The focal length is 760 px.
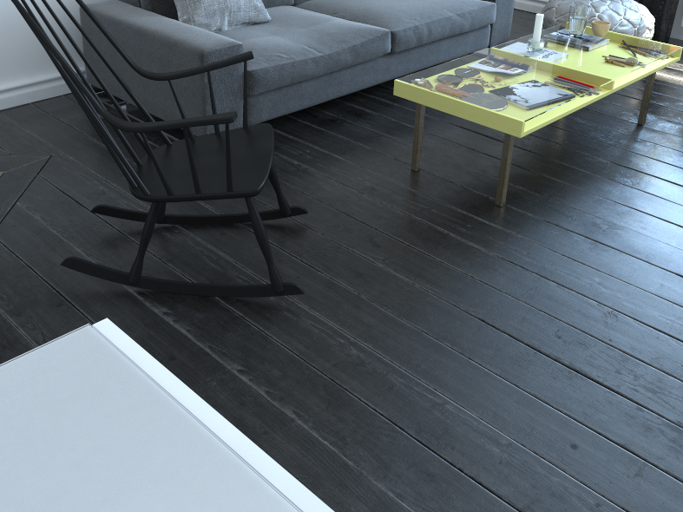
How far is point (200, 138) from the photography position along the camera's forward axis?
2602 mm

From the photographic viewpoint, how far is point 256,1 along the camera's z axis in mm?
3678

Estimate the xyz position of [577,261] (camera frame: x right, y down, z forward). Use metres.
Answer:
(0.81, 0.02, 2.69)

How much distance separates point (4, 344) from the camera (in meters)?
2.19

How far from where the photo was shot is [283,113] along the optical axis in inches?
138

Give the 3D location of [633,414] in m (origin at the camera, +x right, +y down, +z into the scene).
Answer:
(0.75, 0.40, 2.07)

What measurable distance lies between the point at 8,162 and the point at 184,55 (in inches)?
34.6

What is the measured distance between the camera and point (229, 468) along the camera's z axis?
378 inches

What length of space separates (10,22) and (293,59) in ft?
4.62

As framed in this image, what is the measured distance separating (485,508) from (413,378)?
17.2 inches

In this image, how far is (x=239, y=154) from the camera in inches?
95.8

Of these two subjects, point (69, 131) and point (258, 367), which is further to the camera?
point (69, 131)

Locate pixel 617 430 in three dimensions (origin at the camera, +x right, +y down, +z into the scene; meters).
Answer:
(0.69, 0.43, 2.01)

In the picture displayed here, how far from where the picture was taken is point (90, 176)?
311 centimetres

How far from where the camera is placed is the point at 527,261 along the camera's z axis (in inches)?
105

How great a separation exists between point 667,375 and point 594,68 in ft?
29.3

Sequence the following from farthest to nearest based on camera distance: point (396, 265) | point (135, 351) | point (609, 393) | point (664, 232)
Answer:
point (664, 232) → point (396, 265) → point (609, 393) → point (135, 351)

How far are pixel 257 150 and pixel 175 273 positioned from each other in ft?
1.61

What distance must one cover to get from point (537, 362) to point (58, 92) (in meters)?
2.84

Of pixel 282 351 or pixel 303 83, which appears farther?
pixel 303 83

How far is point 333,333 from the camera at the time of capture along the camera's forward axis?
2298 millimetres

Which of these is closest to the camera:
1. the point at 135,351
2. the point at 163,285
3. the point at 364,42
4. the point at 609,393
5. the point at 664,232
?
the point at 135,351

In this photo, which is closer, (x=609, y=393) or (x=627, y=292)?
(x=609, y=393)
